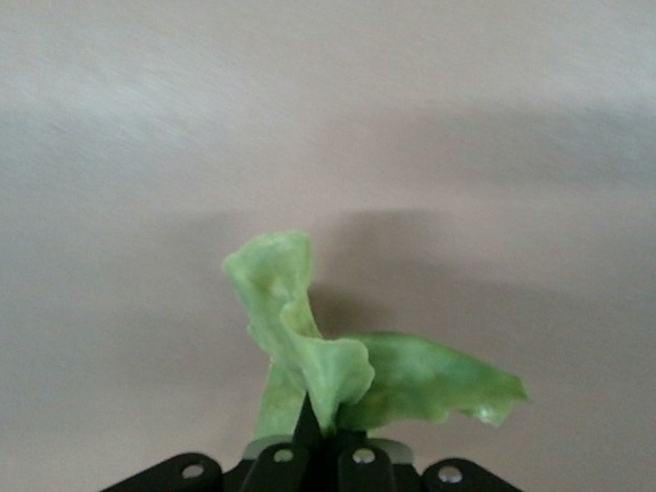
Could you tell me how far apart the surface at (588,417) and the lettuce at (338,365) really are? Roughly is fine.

0.15 m

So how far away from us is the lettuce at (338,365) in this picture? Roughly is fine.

0.14 m

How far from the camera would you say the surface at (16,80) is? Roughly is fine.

0.21 m

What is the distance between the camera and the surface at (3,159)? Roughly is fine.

0.22 m

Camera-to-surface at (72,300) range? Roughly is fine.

0.23 m

